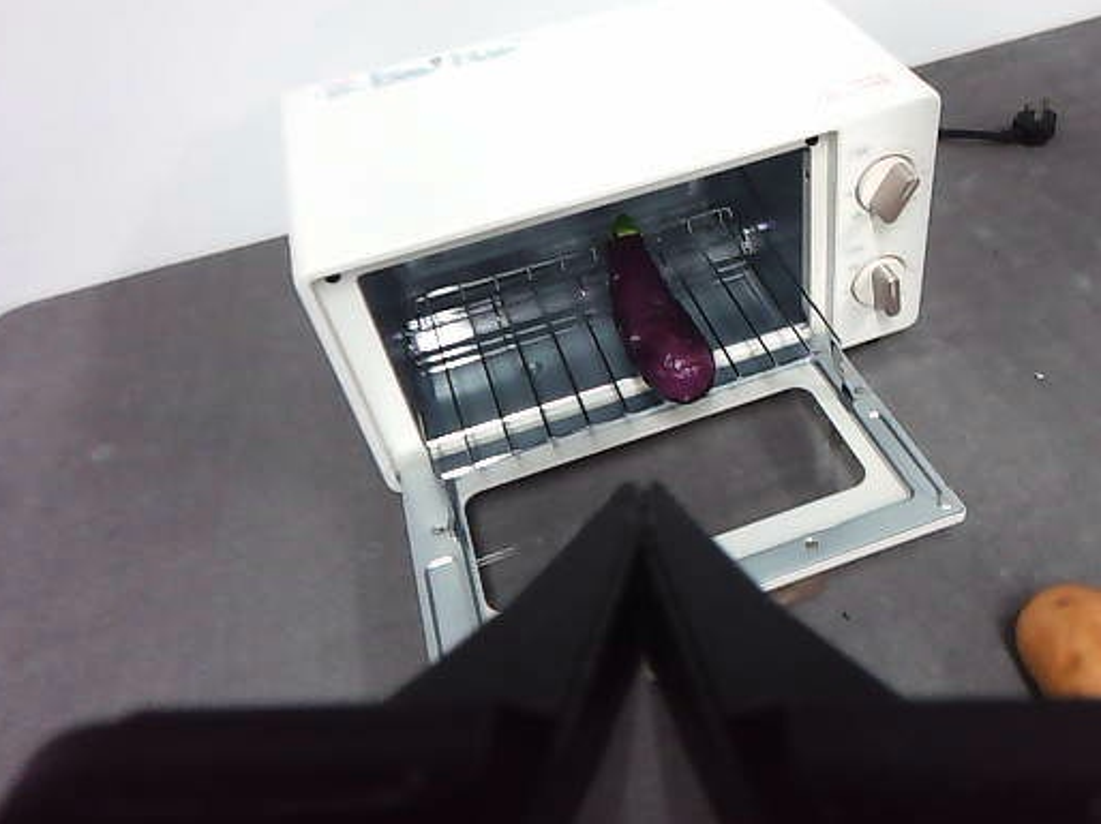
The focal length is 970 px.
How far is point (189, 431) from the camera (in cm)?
70.4
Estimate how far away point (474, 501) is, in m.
0.596
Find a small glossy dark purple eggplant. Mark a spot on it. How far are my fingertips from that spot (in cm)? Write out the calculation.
Where the fingertips would meet: at (648, 553), depth ≈ 12.3 cm
Small glossy dark purple eggplant: at (660, 322), depth ≈ 55.5 cm
Forward = object depth - fingertip depth = 55.5 - 12.3 = 43.2 cm
Right of the fingertips ≈ 1.1 cm
Down from the fingertips ≈ -2.9 cm
Distance = √(forward² + right² + down²) = √(43.2² + 1.1² + (-2.9)²) = 43.3 cm
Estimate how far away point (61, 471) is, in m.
0.688
